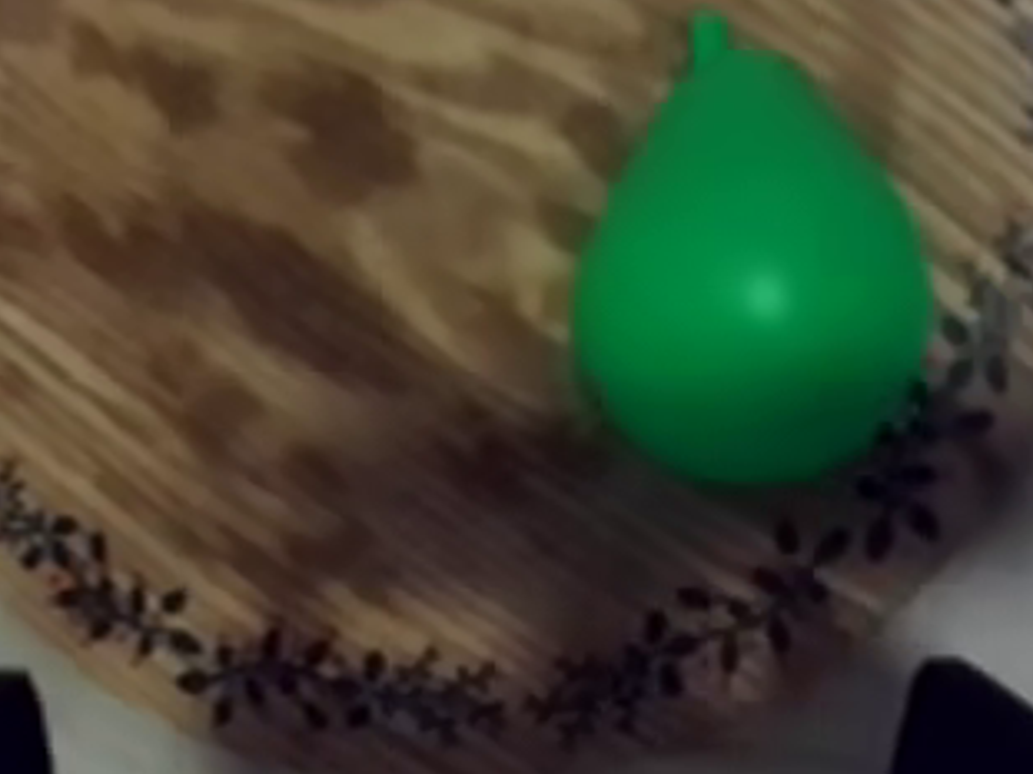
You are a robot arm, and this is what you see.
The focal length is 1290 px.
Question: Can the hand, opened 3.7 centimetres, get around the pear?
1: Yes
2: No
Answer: 2

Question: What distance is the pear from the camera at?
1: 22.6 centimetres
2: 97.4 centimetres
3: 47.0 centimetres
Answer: 1

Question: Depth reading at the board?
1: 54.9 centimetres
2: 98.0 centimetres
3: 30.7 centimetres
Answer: 3

